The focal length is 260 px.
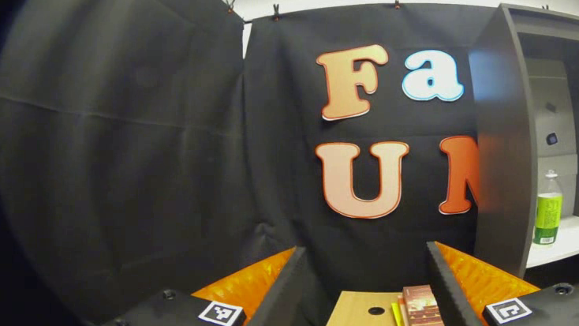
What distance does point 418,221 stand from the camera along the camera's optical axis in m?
0.830

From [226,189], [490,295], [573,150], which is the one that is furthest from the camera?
[226,189]

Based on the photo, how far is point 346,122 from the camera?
3.070 feet

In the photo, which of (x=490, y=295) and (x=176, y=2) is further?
(x=176, y=2)

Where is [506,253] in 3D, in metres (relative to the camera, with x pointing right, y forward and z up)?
(0.472, 0.390, -0.271)

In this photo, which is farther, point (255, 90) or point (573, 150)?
point (255, 90)

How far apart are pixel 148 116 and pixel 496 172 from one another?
949mm

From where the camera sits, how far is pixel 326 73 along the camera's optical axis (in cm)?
96.7

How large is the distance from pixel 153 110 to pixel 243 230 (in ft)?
1.989

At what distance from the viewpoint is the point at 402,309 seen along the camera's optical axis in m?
0.619

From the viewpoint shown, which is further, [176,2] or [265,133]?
[265,133]

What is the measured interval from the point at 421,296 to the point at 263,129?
917mm

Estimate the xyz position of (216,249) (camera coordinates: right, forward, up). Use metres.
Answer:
(-0.271, 0.813, -0.340)

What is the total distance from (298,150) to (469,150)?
2.190ft

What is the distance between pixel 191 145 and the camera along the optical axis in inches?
30.89

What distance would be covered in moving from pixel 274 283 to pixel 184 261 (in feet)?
2.258

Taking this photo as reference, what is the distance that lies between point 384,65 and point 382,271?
95.8cm

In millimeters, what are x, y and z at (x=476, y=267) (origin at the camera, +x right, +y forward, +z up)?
(91, 95, -68)

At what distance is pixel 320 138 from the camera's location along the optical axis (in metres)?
0.979

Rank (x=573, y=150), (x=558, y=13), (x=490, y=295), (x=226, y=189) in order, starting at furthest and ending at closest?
(x=226, y=189) > (x=573, y=150) > (x=558, y=13) > (x=490, y=295)

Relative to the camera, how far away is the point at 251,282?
11.9 cm

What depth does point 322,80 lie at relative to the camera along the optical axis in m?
0.973

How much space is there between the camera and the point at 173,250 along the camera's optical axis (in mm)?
638
